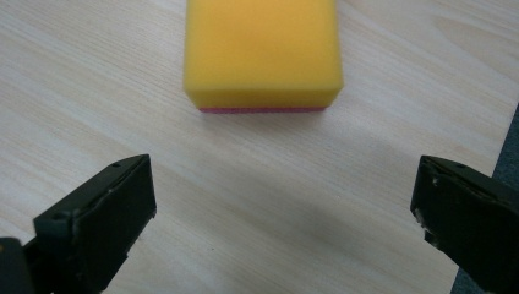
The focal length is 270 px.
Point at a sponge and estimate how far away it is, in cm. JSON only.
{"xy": [262, 52], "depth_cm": 11.2}
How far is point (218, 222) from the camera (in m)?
0.133
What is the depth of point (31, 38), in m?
0.155
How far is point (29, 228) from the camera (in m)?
0.135
